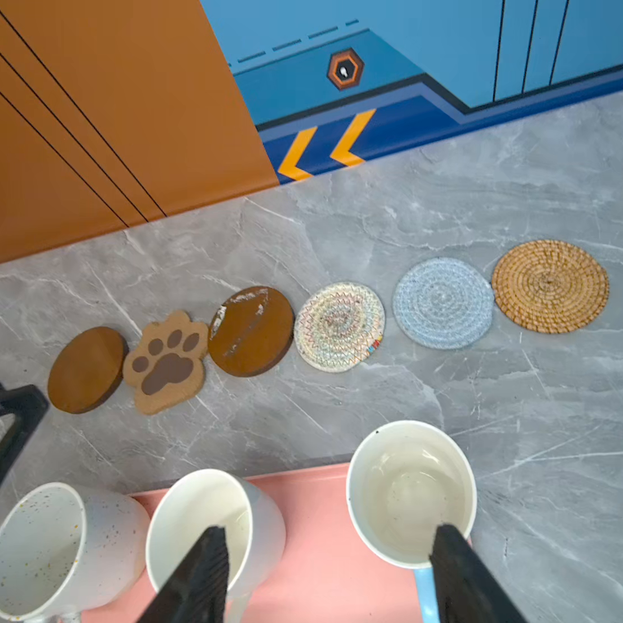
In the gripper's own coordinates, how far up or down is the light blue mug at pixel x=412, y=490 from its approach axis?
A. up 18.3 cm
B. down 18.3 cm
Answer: B
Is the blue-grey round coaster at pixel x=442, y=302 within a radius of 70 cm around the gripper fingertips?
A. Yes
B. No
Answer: A
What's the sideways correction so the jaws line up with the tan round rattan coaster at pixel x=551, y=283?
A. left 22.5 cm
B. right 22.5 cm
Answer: B
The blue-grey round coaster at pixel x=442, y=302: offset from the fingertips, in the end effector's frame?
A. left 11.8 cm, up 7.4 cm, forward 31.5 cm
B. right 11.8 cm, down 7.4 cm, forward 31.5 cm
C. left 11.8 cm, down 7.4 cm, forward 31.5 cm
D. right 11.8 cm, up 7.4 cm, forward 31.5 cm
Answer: B
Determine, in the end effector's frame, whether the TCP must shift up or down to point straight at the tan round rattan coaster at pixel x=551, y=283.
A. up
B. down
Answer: B
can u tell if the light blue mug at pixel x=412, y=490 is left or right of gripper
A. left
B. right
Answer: B
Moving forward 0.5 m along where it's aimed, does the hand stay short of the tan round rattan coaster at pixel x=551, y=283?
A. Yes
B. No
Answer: B
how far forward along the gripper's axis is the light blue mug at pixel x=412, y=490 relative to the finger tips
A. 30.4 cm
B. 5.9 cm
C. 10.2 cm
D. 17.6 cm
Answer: D
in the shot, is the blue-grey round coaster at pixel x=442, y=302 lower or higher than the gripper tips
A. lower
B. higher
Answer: B
